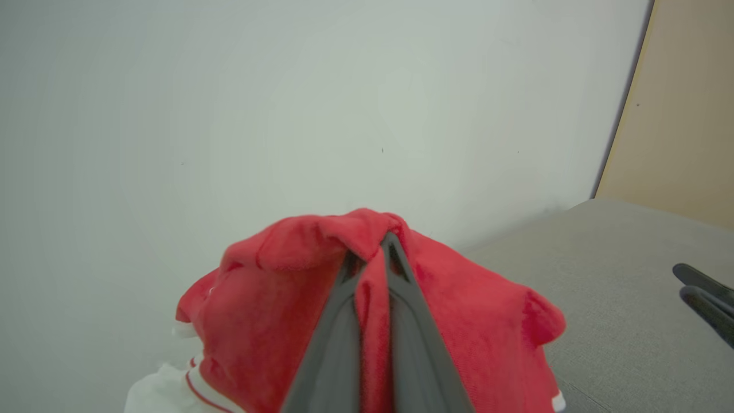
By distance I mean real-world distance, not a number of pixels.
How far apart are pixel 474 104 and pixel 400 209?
32.3 centimetres

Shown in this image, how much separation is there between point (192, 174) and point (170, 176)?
0.03 m

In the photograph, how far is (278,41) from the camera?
1.345 ft

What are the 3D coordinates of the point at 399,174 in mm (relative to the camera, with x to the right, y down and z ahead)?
(77, -51, 618)

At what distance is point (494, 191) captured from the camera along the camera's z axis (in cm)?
84.0

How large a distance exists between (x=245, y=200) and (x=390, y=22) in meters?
0.40

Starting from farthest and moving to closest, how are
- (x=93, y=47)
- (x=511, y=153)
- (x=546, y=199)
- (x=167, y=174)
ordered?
(x=546, y=199) > (x=511, y=153) > (x=167, y=174) > (x=93, y=47)

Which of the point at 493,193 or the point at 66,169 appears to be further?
the point at 493,193

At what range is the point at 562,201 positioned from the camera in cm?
112.5

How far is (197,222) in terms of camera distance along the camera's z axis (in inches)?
16.45

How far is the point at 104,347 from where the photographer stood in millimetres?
391

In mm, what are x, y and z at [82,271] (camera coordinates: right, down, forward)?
(-371, 97, 354)

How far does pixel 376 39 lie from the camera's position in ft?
1.63

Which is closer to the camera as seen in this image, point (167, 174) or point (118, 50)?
point (118, 50)

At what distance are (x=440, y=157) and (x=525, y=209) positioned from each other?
505 millimetres

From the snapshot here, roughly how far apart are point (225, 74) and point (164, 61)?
0.07 metres

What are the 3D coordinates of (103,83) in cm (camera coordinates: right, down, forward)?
(-30.7, -13.5, 31.7)

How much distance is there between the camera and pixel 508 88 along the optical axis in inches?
29.21

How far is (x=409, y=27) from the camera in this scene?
0.53 metres

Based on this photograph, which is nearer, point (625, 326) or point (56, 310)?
point (56, 310)

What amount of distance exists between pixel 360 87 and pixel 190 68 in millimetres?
264

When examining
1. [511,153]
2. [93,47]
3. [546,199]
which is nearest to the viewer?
[93,47]

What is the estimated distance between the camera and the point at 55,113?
0.30 metres
